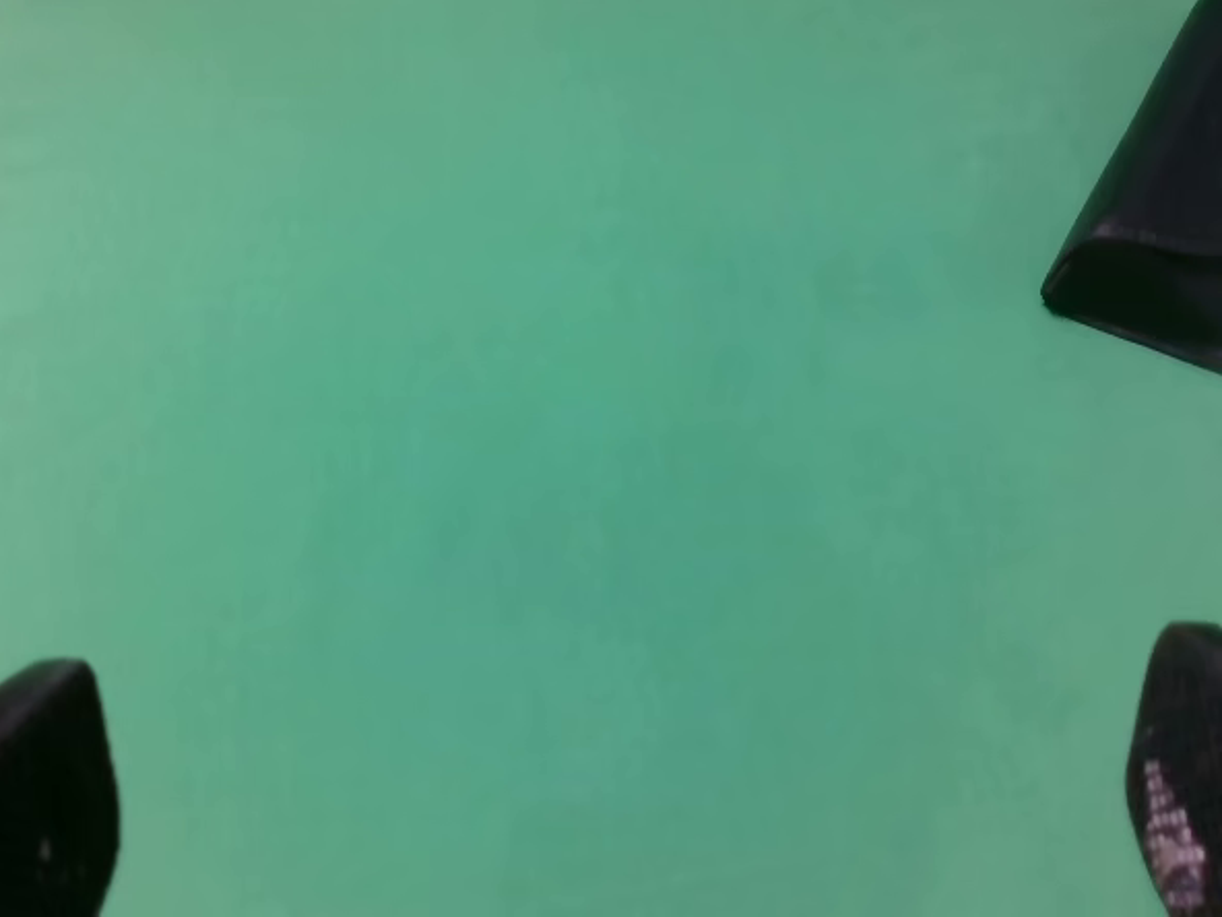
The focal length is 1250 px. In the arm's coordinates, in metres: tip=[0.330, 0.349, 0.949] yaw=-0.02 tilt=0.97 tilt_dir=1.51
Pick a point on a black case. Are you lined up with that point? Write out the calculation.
Black case: pixel (1150, 215)
Going straight down, the gripper lands: below the picture
Gap right in the picture ≈ 0.194 m
Gap up in the picture ≈ 0.233 m
Picture right, in the arm's axes = (cos(yaw), sin(yaw)) = (cos(-0.02), sin(-0.02)) = (1.000, -0.020)
Picture up, in the arm's axes = (-sin(yaw), cos(yaw)) = (0.020, 1.000)
Move = gap right × picture right + gap up × picture up = 0.194 × (1.000, -0.020) + 0.233 × (0.020, 1.000) = (0.199, 0.229) m
New position = tip + move = (0.330, 0.349) + (0.199, 0.229) = (0.529, 0.578) m
Length of the move = √(0.199² + 0.229²) = 0.303 m
Lined up (within 0.02 m)? 0.303 ≥ 0.02, so no
